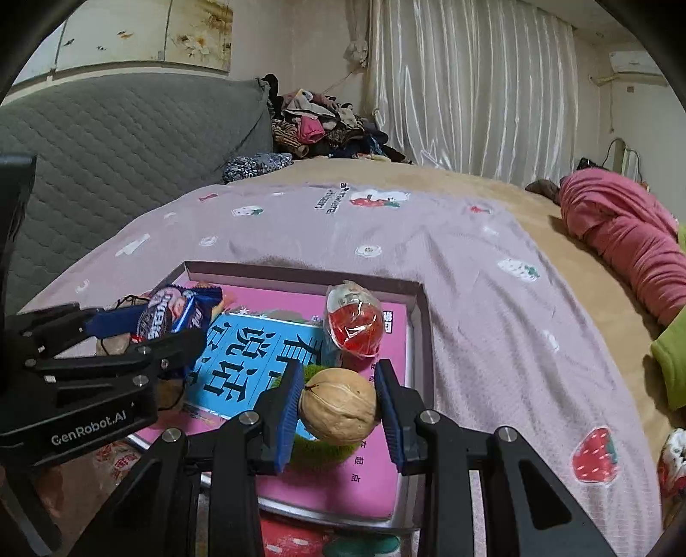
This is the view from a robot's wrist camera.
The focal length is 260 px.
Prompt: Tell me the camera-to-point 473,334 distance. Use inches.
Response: 9.4 inches

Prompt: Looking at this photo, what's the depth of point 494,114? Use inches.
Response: 64.7 inches

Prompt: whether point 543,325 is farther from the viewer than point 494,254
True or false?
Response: false

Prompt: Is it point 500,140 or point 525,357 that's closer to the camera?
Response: point 525,357

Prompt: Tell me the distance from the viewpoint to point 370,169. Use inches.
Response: 42.1 inches

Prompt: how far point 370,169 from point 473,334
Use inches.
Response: 40.7 inches

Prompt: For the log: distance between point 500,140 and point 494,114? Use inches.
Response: 10.5 inches

